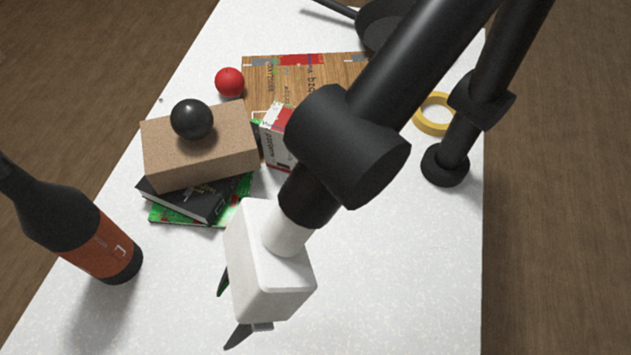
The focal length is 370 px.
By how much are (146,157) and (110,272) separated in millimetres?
180

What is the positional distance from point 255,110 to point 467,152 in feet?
1.403

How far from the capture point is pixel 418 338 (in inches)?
22.23

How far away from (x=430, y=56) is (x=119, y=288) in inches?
22.92

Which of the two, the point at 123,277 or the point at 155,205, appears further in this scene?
the point at 155,205

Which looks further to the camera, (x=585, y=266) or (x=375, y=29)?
(x=585, y=266)

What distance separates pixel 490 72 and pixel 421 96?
27.3 cm

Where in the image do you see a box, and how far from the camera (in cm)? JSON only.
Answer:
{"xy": [201, 155], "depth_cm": 60.2}

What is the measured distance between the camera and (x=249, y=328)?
0.371 metres

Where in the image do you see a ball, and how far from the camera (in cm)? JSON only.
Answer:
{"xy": [191, 119], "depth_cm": 56.6}

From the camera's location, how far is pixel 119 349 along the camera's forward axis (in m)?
0.552

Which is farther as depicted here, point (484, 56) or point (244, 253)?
point (484, 56)

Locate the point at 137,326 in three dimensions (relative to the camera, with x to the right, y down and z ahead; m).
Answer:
(-0.270, 0.226, 0.568)

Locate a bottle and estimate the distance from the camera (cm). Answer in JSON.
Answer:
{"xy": [62, 220], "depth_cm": 43.9}

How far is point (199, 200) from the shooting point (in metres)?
0.630

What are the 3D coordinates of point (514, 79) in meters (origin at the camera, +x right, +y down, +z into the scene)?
(0.994, -0.489, 1.877)

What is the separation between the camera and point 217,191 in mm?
639

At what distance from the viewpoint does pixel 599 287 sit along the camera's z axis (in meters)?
1.336

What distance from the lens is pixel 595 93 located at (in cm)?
183.4

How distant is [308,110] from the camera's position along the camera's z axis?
264mm
